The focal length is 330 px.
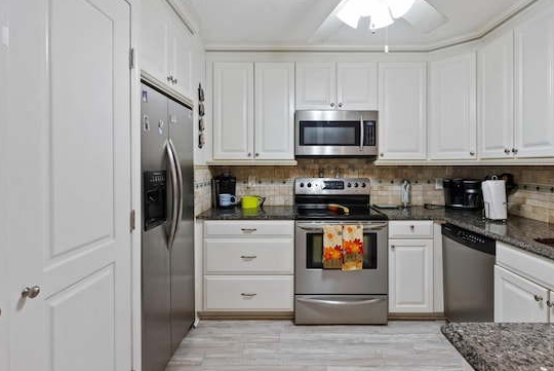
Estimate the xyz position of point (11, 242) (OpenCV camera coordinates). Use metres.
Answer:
(-0.68, 0.14, 0.88)

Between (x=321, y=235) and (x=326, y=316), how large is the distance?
0.64 meters

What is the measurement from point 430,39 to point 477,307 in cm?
213

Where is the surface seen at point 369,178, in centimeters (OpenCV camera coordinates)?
(93, -7, 322)

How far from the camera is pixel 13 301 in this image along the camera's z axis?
889 mm

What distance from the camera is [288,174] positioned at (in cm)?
326

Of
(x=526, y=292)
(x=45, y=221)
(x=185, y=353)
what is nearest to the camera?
(x=45, y=221)

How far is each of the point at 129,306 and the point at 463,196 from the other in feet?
9.00

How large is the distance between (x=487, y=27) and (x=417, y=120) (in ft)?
2.82

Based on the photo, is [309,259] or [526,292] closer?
[526,292]

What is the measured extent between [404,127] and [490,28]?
3.16 feet

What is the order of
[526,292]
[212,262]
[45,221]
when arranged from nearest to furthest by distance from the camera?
[45,221], [526,292], [212,262]

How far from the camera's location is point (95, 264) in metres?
1.26

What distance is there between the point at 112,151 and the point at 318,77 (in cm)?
206

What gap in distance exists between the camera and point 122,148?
55.0 inches

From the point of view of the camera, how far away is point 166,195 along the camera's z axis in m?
1.92

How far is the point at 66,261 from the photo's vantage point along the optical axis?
3.61 ft

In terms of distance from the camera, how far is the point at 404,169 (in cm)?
322

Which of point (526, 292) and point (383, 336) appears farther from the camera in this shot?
point (383, 336)

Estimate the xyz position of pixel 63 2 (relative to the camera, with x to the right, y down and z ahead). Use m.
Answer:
(-0.68, -0.58, 1.04)

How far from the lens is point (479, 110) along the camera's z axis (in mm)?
2551

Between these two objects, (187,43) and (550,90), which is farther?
(187,43)

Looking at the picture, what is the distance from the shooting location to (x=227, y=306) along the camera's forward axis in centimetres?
274
